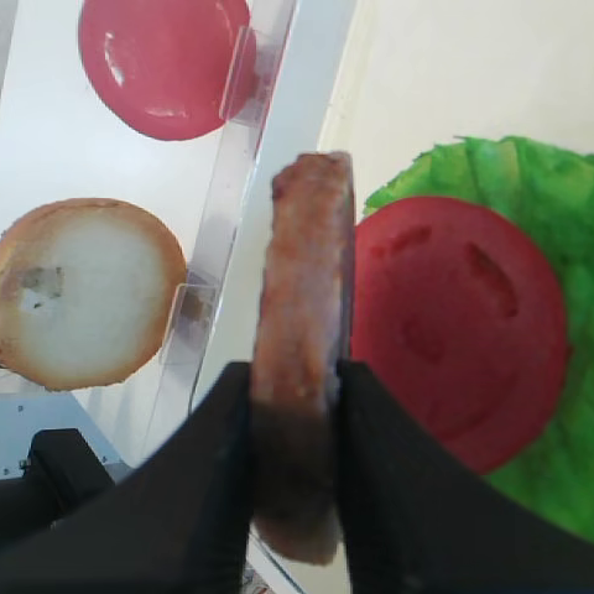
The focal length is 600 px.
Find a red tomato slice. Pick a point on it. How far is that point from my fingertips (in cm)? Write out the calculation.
Where the fingertips would meet: at (294, 401), depth ≈ 12.2 cm
Red tomato slice: at (459, 312), depth ≈ 16.6 cm
Ahead = object depth − fingertip depth = 16.6 − 12.2 = 4.4 cm
Right of the fingertips ≈ 4.5 cm
Down from the fingertips ≈ -1.6 cm
Straight-line distance = √(ahead² + right² + down²) = √(4.4² + 4.5² + (-1.6)²) = 6.5 cm
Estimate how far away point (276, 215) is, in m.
0.112
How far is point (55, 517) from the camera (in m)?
0.398
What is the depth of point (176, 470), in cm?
7.9
